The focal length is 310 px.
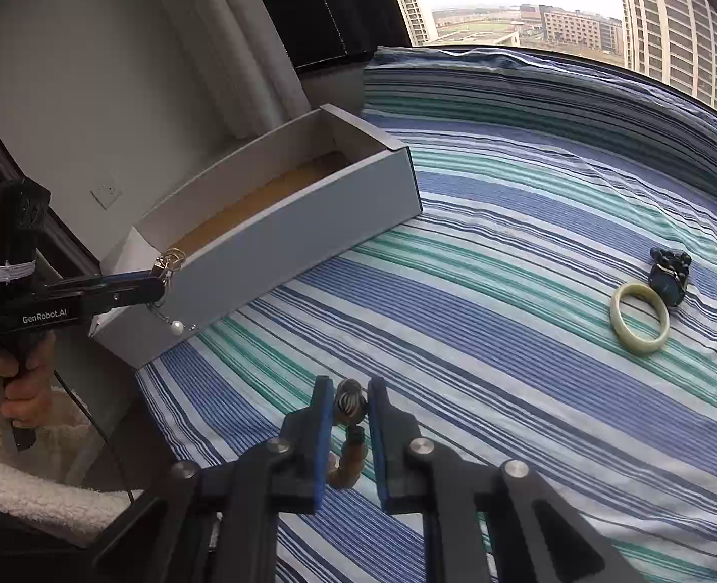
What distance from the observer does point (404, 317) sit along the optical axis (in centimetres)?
30.7

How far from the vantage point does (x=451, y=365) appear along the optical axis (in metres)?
0.26

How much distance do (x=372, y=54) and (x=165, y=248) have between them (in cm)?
73.4

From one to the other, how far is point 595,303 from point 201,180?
2.149 feet

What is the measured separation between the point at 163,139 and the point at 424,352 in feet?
3.49

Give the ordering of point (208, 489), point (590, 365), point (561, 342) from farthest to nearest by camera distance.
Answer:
point (561, 342) → point (590, 365) → point (208, 489)

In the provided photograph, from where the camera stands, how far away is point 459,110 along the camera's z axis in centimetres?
53.8

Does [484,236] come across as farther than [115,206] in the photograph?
No

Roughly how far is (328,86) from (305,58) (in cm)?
25.9

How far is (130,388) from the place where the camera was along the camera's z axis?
1.13 meters

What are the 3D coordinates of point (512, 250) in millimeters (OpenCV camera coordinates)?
(173, -47, 317)

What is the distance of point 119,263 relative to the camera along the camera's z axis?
0.42 m

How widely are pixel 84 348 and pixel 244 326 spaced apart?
3.804 ft

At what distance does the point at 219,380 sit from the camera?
324mm

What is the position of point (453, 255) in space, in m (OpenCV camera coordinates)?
(0.107, -0.041, 0.337)

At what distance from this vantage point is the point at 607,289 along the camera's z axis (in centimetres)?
24.8

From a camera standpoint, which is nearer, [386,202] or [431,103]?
[386,202]

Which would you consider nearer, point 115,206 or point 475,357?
point 475,357

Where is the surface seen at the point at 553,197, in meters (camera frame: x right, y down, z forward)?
(0.263, -0.127, 0.345)

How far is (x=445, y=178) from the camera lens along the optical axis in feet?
1.41

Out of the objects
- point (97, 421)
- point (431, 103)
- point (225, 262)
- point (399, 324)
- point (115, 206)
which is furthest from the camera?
point (97, 421)

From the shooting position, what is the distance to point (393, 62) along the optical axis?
0.58 metres

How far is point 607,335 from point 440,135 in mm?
452
